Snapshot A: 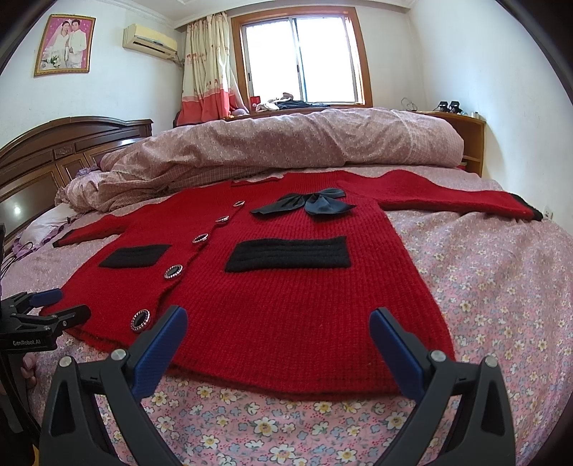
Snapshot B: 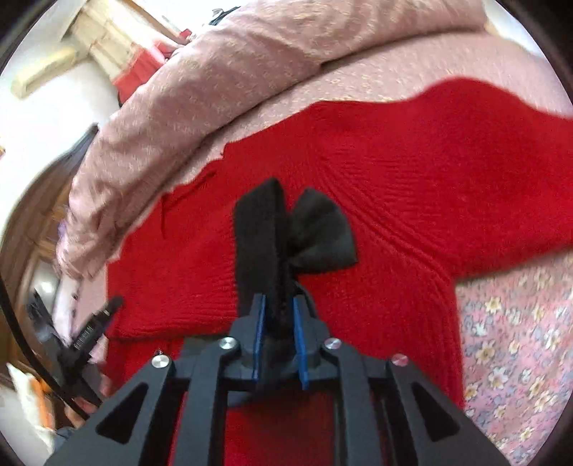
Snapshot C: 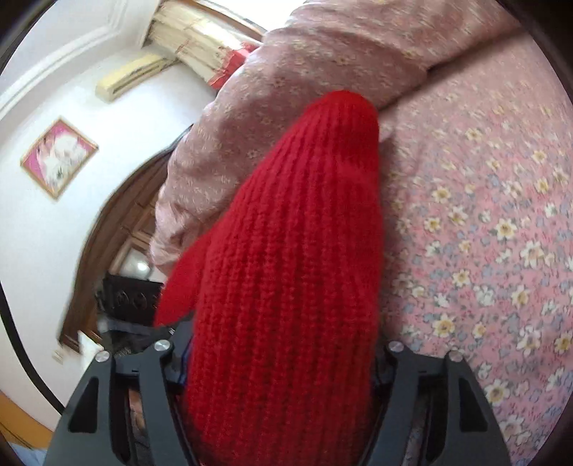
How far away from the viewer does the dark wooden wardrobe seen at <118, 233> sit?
124.8 cm
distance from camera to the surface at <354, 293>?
7.2 cm
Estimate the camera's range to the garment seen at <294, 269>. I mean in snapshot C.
7.0 cm
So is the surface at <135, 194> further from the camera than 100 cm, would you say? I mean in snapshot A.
no
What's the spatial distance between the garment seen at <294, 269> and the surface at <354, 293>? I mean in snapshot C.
2.3 cm
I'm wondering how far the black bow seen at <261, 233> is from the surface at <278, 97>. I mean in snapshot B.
24.0 cm
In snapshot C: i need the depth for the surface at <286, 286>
6.8 cm
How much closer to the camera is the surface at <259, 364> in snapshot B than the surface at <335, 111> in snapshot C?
4.5 cm
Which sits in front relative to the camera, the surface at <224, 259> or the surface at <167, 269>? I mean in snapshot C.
the surface at <224, 259>
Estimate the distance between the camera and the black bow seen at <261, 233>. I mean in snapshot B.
13.5 cm
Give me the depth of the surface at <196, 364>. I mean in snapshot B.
6.4 cm
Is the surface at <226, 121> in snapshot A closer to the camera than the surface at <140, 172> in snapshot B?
no
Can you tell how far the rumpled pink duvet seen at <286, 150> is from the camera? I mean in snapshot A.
54.2 cm
